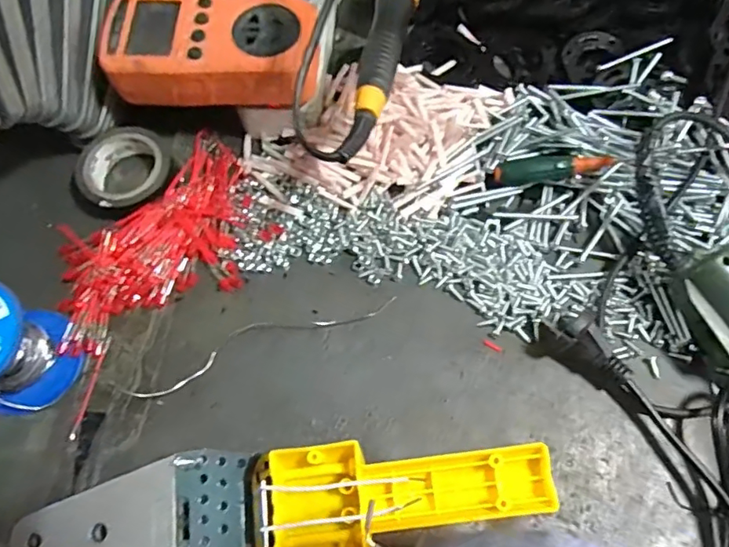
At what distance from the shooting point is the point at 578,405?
11.83 inches

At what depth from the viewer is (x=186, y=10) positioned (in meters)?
0.344

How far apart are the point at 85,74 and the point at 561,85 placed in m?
0.322

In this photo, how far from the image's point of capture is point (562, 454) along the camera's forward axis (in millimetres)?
290

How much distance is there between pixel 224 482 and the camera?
0.264m

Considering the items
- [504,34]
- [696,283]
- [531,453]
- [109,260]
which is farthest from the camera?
[504,34]

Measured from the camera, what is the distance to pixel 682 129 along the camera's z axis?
0.344 m

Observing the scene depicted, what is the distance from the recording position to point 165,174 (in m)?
0.361

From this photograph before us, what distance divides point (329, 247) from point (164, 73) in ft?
0.460

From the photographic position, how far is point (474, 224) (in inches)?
13.60

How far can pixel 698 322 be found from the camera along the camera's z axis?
295mm

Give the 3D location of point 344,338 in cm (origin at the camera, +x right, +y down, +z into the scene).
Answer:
(-1.2, 4.1, 32.4)

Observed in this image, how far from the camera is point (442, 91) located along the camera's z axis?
0.373m

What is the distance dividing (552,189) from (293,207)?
17.9 centimetres

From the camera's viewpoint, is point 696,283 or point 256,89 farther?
point 256,89

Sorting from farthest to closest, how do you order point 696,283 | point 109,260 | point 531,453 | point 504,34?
point 504,34, point 109,260, point 696,283, point 531,453

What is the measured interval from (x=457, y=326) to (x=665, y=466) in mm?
148

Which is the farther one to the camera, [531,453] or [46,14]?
[46,14]

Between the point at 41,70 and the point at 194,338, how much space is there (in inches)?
6.89

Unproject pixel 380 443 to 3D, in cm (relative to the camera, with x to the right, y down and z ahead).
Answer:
(1.0, 10.0, 29.6)

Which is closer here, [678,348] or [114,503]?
[114,503]

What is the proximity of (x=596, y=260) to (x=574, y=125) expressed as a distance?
3.86 inches

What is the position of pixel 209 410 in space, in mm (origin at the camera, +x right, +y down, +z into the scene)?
(-90, 81, 305)
